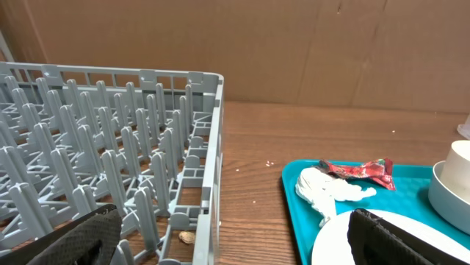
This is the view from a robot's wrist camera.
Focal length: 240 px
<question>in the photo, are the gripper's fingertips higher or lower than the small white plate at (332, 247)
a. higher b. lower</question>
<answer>a.</answer>
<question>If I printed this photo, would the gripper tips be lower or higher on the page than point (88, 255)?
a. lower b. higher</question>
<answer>b.</answer>
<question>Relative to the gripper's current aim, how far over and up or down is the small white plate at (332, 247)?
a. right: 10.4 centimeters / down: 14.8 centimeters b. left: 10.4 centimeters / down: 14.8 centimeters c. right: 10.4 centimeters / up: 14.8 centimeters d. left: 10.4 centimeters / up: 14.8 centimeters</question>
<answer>a.</answer>
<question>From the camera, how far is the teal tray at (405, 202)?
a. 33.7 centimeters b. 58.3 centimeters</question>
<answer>a.</answer>
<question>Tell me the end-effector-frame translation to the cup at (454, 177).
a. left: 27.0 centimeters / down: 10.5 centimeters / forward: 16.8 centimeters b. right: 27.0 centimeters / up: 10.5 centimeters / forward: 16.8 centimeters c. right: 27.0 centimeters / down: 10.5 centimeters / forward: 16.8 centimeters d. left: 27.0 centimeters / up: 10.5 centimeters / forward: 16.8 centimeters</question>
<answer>c.</answer>
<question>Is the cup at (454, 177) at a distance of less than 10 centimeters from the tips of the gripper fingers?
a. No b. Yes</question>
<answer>a.</answer>
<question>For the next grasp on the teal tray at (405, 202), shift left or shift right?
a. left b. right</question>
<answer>b.</answer>
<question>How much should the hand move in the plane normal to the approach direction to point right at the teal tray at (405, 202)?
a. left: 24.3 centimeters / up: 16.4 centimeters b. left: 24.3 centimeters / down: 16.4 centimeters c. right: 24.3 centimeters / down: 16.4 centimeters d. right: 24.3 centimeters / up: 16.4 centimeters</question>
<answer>c.</answer>
